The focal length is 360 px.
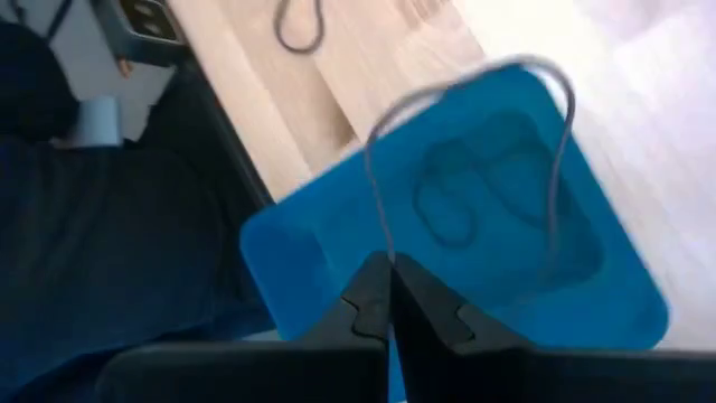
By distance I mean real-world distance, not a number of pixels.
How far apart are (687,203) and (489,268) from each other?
3.99 inches

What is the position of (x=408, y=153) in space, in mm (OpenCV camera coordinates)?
(29, -31, 224)

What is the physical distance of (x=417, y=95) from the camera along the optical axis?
227 mm

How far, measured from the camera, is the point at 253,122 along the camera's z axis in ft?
0.95

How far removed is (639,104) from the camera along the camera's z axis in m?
0.18

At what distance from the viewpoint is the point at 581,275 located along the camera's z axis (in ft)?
0.66

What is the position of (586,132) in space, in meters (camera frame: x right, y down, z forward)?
(0.118, -0.038, 0.189)

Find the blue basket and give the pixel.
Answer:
(627, 302)

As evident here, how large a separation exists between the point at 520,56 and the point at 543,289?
0.436ft

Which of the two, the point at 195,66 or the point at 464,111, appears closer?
the point at 464,111

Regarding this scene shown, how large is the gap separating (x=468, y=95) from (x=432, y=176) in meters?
0.07

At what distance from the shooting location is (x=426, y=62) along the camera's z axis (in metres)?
0.22

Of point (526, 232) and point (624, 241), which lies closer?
point (624, 241)

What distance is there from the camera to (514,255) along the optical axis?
0.708 ft

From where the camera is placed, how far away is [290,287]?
0.24m

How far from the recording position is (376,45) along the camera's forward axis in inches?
9.23

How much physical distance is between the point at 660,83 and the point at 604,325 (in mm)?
128

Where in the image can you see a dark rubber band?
(465,81)
